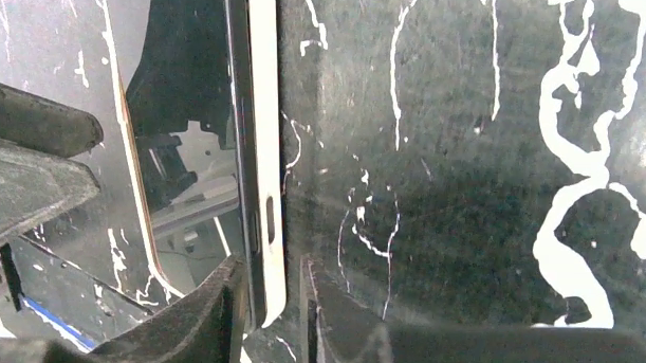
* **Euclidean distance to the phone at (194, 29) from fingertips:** 81 mm
